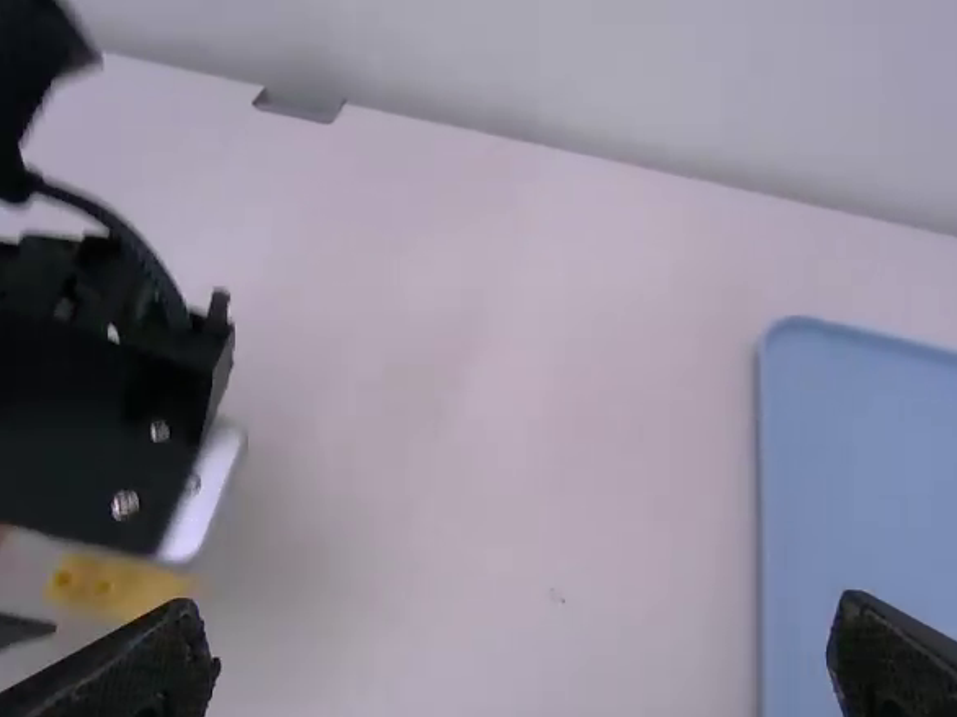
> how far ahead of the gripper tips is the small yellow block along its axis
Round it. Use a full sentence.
Moving straight along its axis, the tool tip reaches the level of the small yellow block after 0.13m.
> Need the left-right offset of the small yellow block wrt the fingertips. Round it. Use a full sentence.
To line the gripper up with the small yellow block, it needs to move 0.16m to the left.
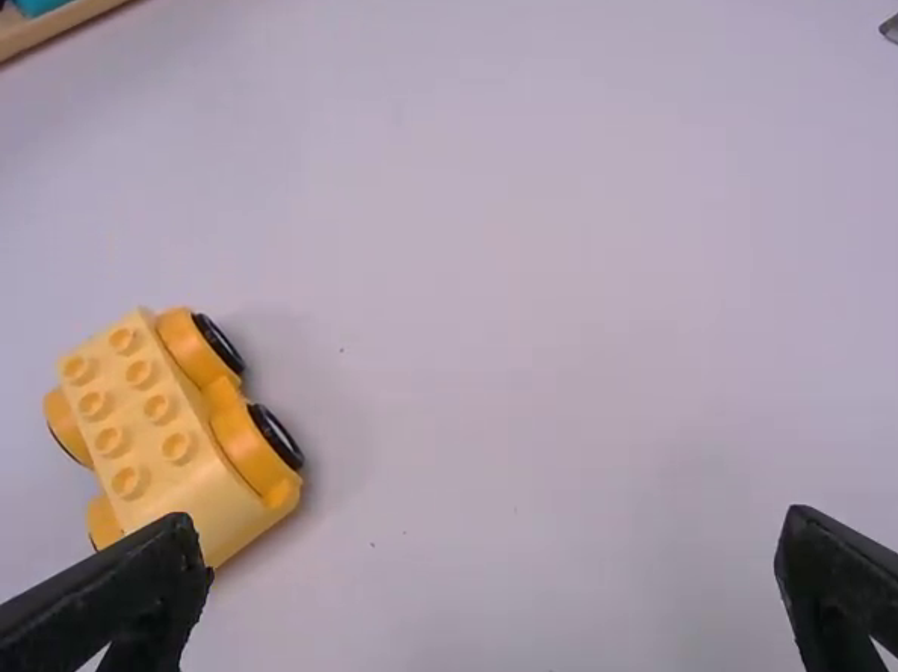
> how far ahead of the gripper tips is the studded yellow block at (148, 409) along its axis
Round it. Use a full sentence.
Moving straight along its axis, the tool tip reaches the level of the studded yellow block at (148, 409) after 0.08m.
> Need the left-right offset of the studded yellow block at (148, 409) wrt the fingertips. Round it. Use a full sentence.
To line the gripper up with the studded yellow block at (148, 409), it needs to move 0.10m to the left.
